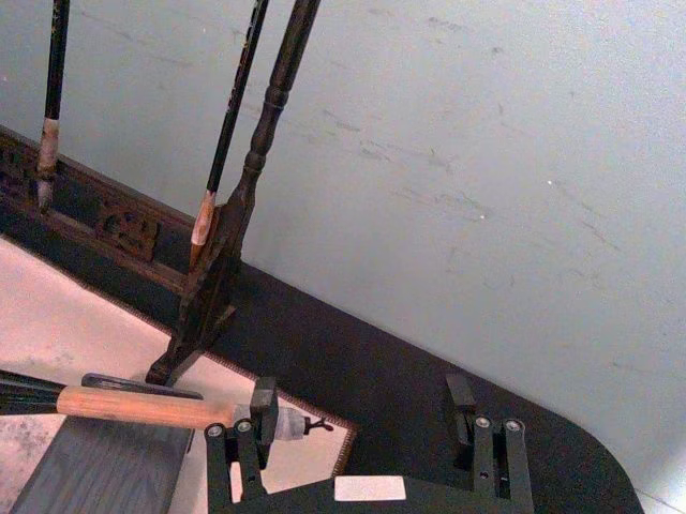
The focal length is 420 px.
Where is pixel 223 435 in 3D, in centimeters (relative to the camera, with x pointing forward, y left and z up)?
(13.3, 3.7, -5.7)

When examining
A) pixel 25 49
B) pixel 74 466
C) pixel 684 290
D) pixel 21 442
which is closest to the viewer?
pixel 74 466

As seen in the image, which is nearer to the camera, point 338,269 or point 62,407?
point 62,407

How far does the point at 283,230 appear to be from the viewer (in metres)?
0.454

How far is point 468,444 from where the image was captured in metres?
0.132

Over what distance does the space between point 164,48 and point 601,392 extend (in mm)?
559

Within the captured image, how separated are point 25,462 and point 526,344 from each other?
1.340 feet

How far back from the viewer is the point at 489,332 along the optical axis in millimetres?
429

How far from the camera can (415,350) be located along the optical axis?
436 millimetres

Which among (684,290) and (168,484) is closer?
(168,484)

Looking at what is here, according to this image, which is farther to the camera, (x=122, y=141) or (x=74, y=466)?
(x=122, y=141)

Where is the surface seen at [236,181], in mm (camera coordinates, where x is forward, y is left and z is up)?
(449, 111, 81)

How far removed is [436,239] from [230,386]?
23.1cm

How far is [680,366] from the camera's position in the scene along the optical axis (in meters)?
0.391

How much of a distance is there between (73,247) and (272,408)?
0.326m

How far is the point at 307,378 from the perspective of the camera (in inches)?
13.75

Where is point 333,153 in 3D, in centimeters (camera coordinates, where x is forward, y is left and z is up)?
(41.0, 0.7, 10.1)

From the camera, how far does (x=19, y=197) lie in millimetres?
312

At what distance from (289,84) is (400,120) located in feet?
0.547

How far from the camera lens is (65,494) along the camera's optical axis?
0.566ft

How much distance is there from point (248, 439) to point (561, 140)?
34.7 cm

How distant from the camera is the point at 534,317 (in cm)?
41.2

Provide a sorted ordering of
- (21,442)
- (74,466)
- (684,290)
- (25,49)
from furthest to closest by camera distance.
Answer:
(25,49), (684,290), (21,442), (74,466)
